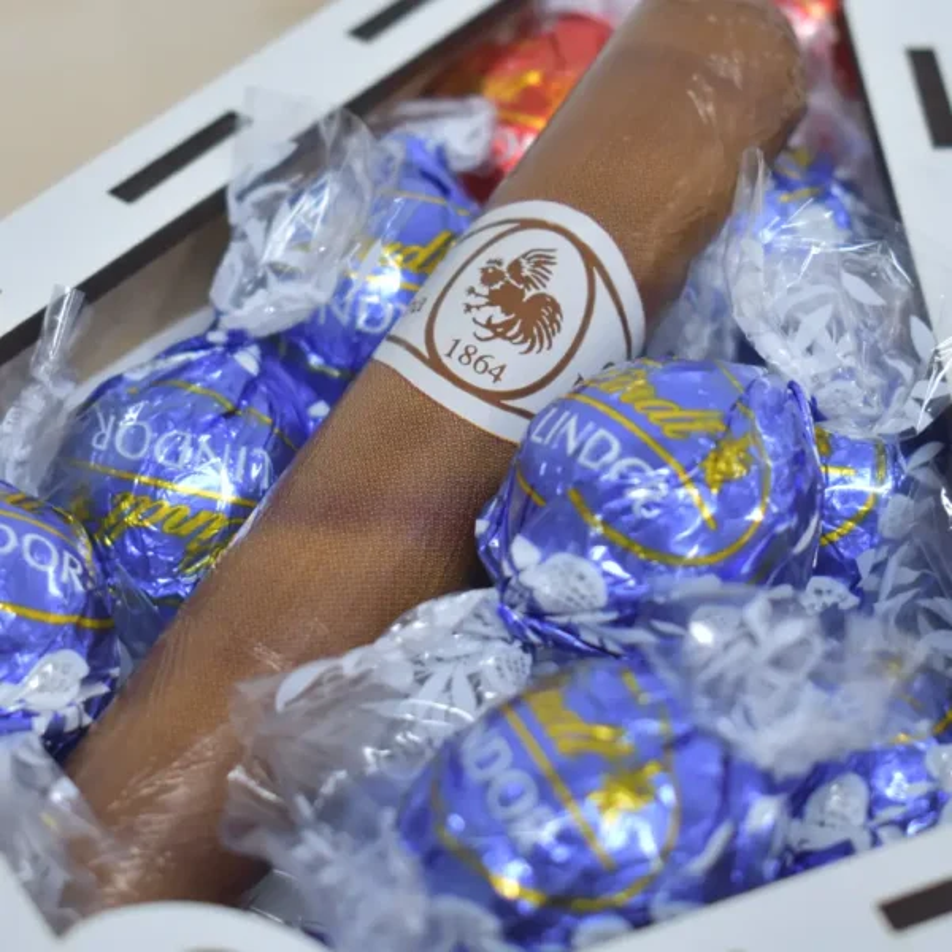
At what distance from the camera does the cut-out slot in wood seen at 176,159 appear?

7.7 in

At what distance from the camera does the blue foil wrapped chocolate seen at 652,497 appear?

5.9 in

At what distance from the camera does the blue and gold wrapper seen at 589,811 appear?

5.5 in

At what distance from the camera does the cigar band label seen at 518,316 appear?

6.7 in

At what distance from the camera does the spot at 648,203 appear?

6.9 in

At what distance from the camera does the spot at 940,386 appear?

6.8 in

